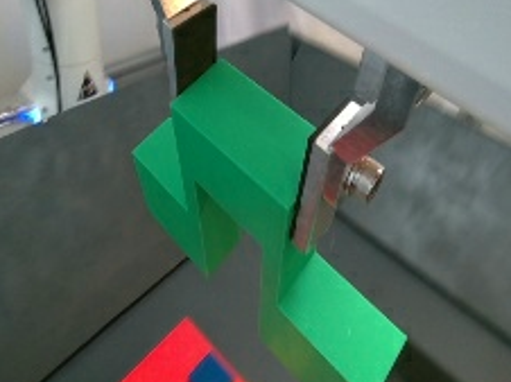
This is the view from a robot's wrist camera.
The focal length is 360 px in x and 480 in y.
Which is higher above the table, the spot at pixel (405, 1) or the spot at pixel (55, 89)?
spot at pixel (405, 1)

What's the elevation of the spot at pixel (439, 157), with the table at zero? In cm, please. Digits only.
11

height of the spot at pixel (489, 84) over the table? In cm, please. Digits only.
37

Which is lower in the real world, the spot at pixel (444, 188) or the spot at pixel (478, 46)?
spot at pixel (444, 188)

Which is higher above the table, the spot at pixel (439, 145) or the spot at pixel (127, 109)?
spot at pixel (127, 109)

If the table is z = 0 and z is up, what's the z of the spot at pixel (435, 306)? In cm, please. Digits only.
0

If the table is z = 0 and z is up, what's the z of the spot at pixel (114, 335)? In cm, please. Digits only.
0

